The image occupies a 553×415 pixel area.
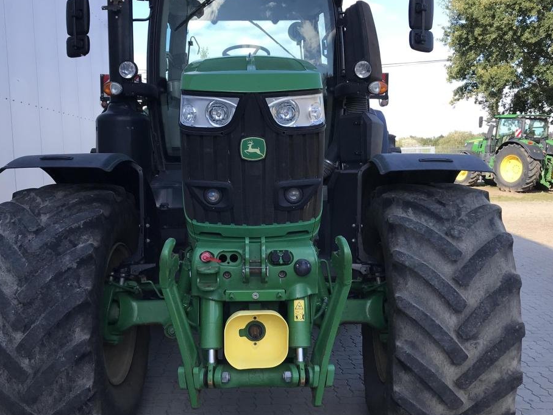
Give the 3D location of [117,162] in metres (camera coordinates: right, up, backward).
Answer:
(-0.79, 0.22, -3.08)

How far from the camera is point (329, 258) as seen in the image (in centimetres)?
353

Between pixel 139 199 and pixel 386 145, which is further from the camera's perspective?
pixel 386 145

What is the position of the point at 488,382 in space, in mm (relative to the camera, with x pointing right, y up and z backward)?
(911, -751, -2696)

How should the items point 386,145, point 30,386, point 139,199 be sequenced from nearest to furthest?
point 30,386 → point 139,199 → point 386,145

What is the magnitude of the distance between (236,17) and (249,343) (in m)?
2.18

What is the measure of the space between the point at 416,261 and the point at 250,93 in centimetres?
103

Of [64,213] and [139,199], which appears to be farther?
[139,199]

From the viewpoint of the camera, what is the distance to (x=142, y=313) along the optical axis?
303 centimetres

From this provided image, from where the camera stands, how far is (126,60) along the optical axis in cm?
371

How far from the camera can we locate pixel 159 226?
3.73 metres

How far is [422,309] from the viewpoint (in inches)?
105

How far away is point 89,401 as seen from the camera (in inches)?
106

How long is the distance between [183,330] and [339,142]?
1696mm

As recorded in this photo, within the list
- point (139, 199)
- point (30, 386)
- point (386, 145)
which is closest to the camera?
point (30, 386)

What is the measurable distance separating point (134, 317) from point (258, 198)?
34.7 inches

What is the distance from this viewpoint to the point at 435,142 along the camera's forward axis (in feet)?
210

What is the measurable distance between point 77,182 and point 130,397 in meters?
1.18

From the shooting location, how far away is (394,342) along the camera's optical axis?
2709 mm

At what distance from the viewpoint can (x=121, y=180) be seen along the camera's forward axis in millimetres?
3472

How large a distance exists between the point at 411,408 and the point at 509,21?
68.3 feet

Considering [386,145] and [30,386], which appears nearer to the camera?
[30,386]

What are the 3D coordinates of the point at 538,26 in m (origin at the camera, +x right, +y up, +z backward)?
(8.69, 6.01, -20.91)
